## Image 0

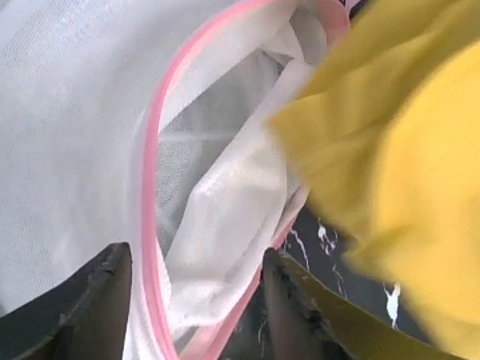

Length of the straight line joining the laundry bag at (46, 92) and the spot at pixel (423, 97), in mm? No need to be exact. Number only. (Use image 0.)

130

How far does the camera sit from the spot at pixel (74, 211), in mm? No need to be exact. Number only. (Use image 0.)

182

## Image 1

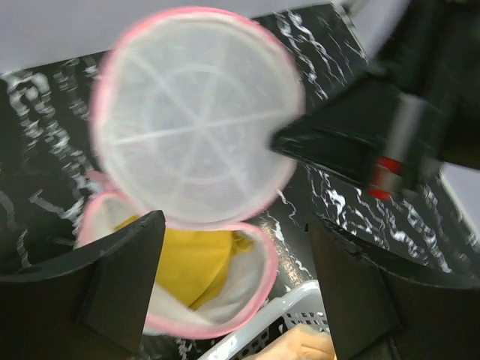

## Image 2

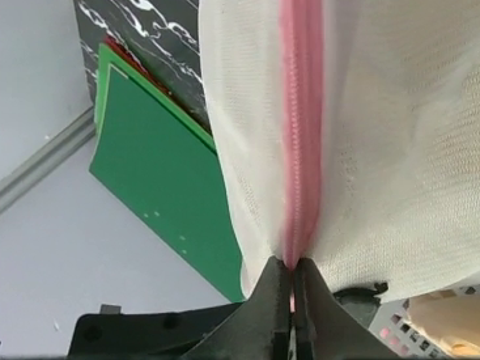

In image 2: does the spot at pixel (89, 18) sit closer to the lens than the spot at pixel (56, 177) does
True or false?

True

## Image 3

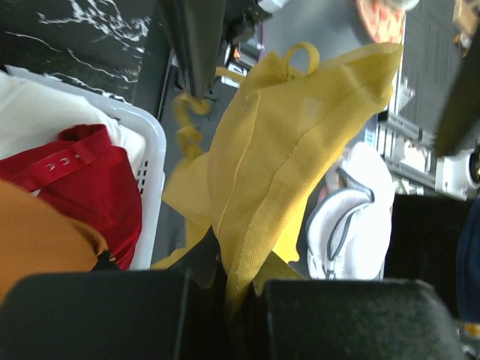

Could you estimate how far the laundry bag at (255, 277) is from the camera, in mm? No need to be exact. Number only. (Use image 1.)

300

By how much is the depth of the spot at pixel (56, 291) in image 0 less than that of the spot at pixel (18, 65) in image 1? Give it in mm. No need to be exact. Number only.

255

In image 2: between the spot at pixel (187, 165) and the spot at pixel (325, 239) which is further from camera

spot at pixel (187, 165)

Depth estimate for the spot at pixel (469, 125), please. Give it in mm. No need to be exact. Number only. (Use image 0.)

187

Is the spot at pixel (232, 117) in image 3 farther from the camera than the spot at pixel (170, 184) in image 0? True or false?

False

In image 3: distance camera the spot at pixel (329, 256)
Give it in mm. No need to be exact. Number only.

529

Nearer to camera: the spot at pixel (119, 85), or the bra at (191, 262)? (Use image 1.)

spot at pixel (119, 85)

